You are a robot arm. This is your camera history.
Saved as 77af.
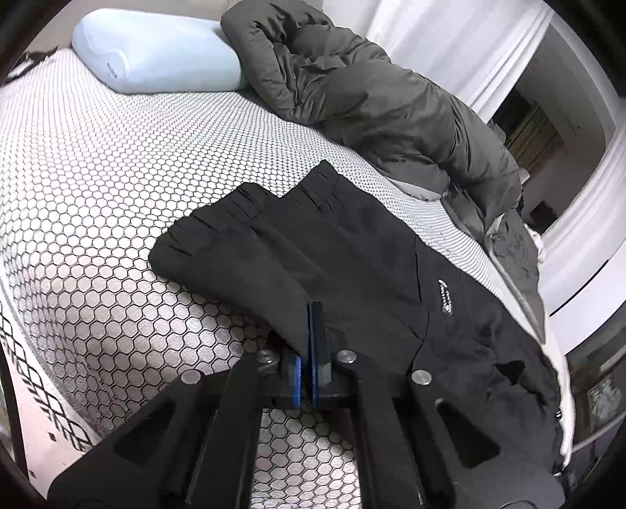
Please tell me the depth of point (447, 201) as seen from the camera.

0.725 m

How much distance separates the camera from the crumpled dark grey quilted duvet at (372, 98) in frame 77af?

0.465 m

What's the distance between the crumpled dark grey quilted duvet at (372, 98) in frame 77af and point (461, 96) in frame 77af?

1.755 m

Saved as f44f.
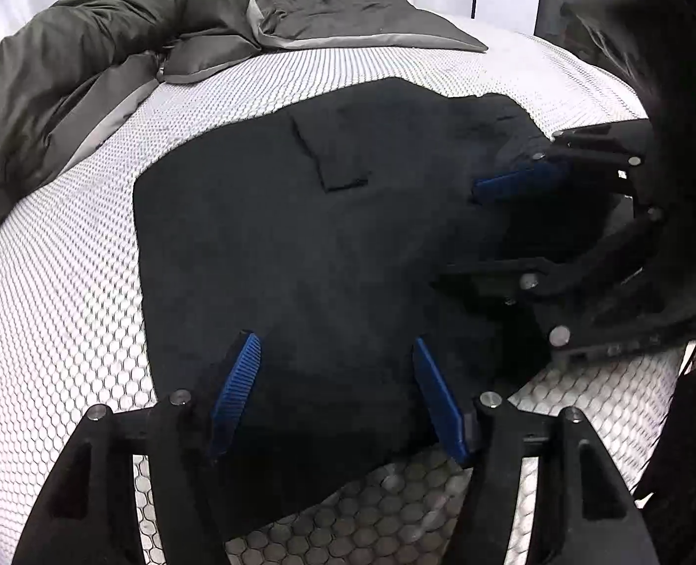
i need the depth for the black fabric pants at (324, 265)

0.150 m

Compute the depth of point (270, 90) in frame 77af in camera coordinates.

0.487 m

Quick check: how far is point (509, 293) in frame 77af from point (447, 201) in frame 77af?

0.409 m

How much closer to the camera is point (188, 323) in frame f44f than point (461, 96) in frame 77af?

1.248 m

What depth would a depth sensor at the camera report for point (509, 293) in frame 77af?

0.616 m

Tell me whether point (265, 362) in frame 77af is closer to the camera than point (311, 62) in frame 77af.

Yes

